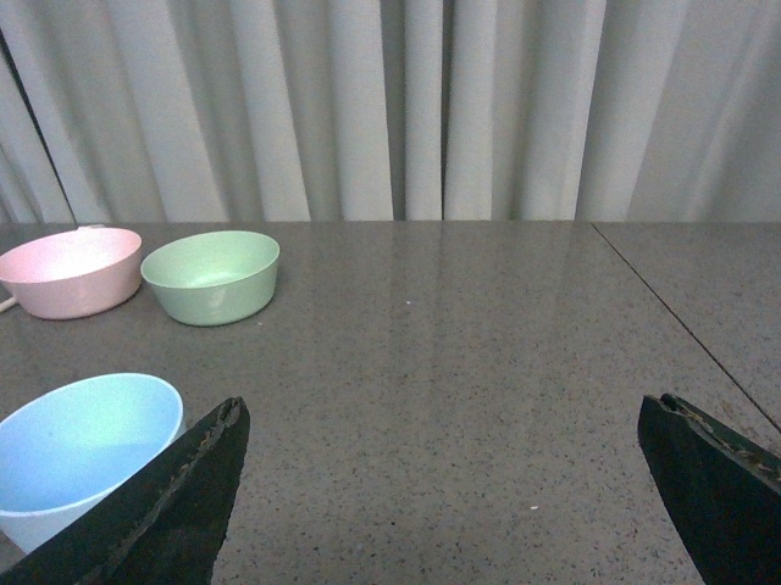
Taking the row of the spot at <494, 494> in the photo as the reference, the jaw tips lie above it.
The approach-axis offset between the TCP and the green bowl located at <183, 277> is 334 millimetres.
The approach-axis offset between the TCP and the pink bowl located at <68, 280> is 274 millimetres.
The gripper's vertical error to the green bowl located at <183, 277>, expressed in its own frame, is 144 millimetres down.
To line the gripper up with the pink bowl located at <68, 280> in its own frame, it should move 275 millimetres left and 117 millimetres down.
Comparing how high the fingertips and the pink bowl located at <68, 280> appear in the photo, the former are lower.
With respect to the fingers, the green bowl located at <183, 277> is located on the left.
